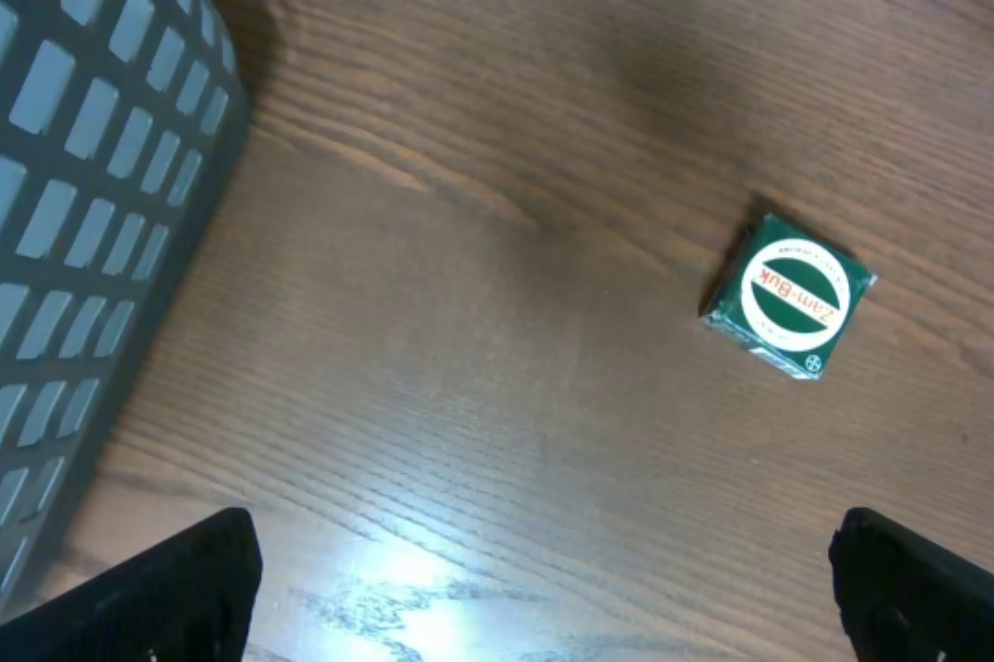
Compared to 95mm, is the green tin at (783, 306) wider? nope
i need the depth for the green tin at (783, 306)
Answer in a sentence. Seen from the camera, the green tin at (783, 306) lies at a depth of 11.6in.
